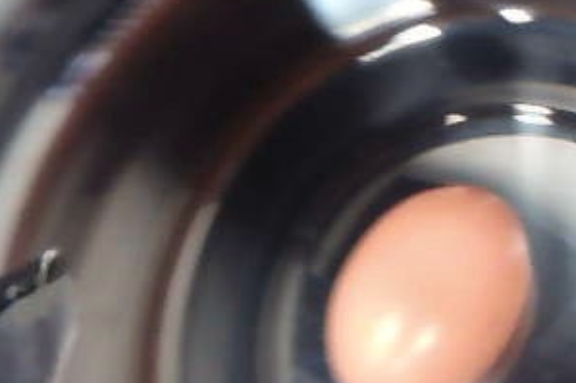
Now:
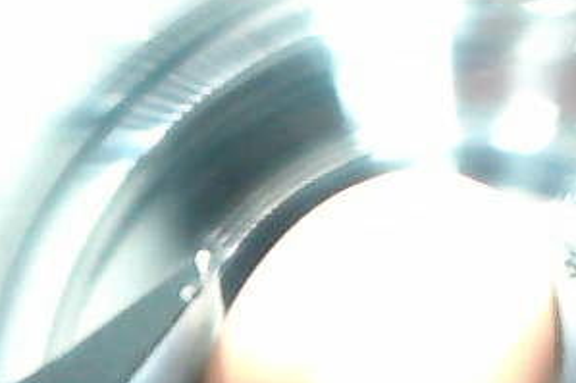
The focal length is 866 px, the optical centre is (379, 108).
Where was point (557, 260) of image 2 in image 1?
moved
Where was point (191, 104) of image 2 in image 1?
[150, 13]
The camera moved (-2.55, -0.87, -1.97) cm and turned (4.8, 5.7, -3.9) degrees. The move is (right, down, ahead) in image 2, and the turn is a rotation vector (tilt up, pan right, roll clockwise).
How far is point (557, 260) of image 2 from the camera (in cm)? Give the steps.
In image 1: it moved, so can't triangulate
Depth by eye ≈ 13.4 cm
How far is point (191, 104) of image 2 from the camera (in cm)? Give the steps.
In image 1: (150, 13)
Lens distortion: small
With the camera's turn undone = (150, 13) rotated by (-4.8, -5.7, 3.9) degrees = (62, 65)
Shift in x = 62 - 191 = -129 px
Pixels from centre = 62 - 379 = -317 px
Depth = (focal length × move right - pixels from centre × move ahead) / shift = (866 × (-2.55) - (-317) × (-1.97)) / (-129) = (-2208.3 - 624.49) / (-129) = -2832.79 / (-129) = 22.0 cm
